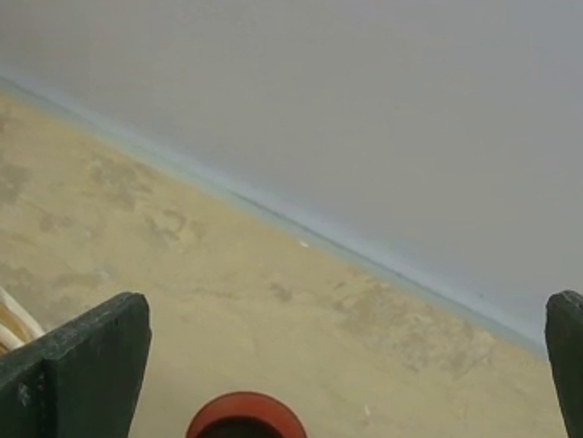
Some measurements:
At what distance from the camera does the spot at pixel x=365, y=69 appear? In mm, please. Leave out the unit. 581
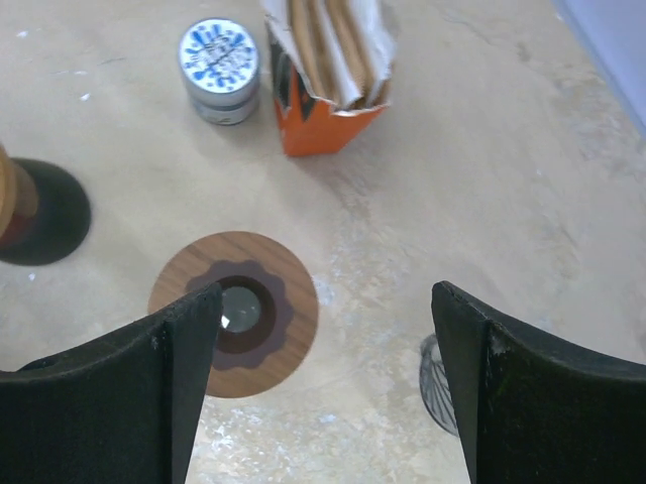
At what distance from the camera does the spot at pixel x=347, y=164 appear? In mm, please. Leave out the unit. 400
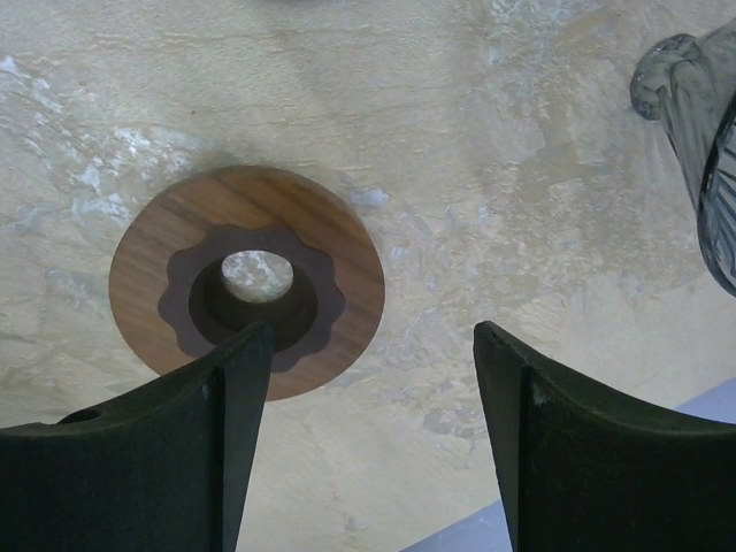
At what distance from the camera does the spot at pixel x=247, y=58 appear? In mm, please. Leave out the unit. 151
